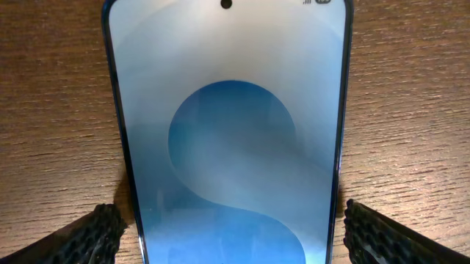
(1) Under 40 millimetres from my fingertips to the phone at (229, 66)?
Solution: No.
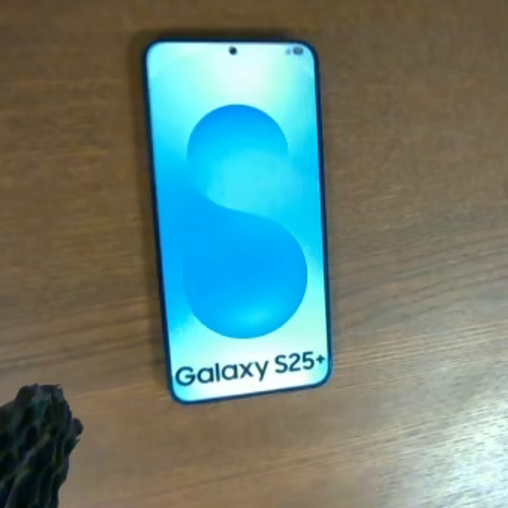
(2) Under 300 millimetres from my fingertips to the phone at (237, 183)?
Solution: Yes.
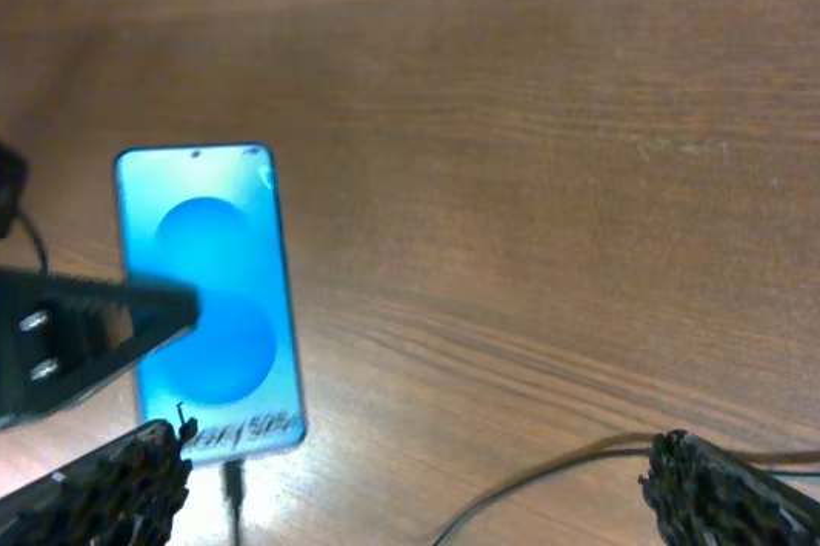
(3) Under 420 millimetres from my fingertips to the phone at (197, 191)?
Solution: Yes.
